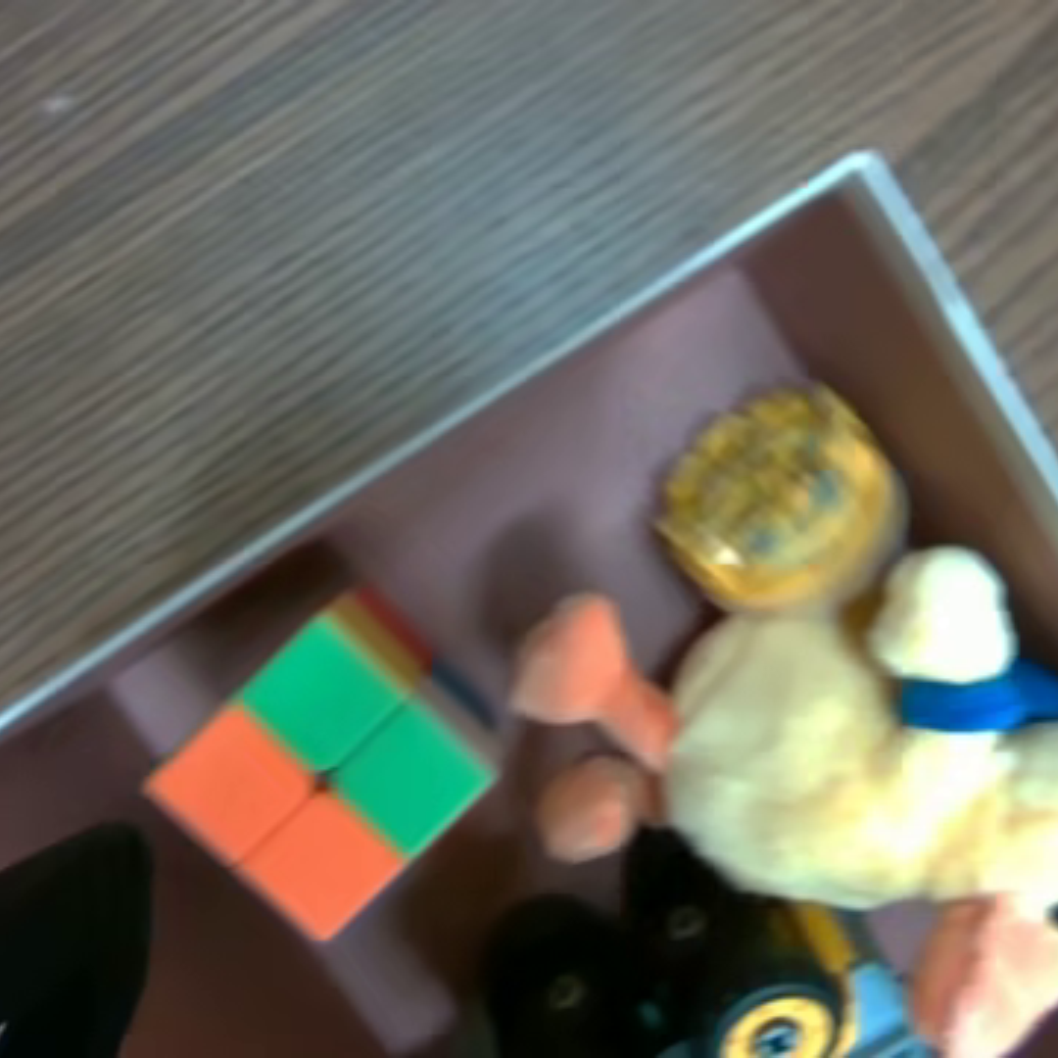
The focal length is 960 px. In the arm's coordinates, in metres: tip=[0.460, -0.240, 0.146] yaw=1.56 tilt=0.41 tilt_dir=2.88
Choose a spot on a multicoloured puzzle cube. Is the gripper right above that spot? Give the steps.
Multicoloured puzzle cube: pixel (330, 774)
Going straight down, the gripper lands at: (560, 648)
Offset right in the picture: about -0.047 m
Offset up in the picture: about -0.021 m
Picture right, in the arm's axes = (cos(yaw), sin(yaw)) = (cos(1.56), sin(1.56)) = (0.011, 1.000)
Picture up, in the arm's axes = (-sin(yaw), cos(yaw)) = (-1.000, 0.011)
Move = offset right * picture right + offset up * picture up = -0.047 * (0.011, 1.000) + (-0.021) * (-1.000, 0.011) = (0.020, -0.047) m
New position = tip + move = (0.460, -0.240) + (0.020, -0.047) = (0.480, -0.287) m
Length of the move = sqrt(0.020^2 + (-0.047)^2) = 0.051 m
Lined up (within 0.02 m)? 0.051 >= 0.02, so no
